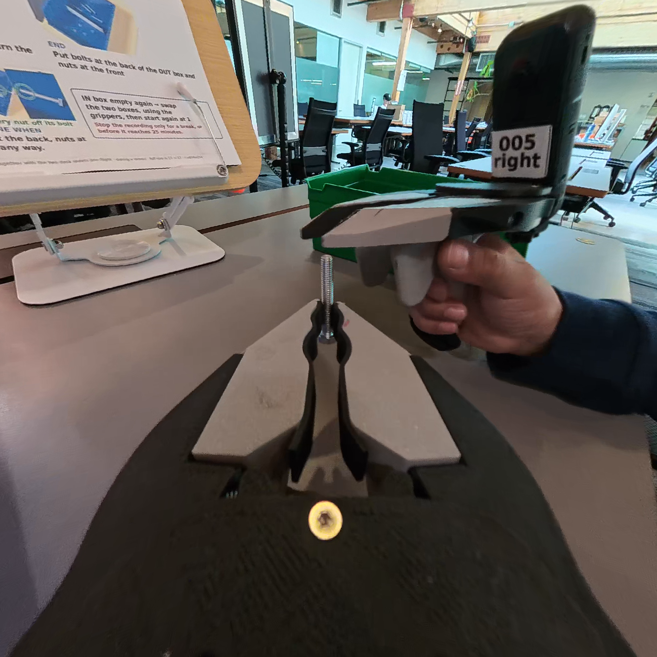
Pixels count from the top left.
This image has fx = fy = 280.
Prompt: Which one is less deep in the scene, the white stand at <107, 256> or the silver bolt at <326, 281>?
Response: the silver bolt

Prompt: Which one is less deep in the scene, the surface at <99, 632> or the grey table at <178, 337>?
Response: the surface at <99, 632>

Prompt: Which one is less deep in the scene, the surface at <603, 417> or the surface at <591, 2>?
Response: the surface at <603, 417>

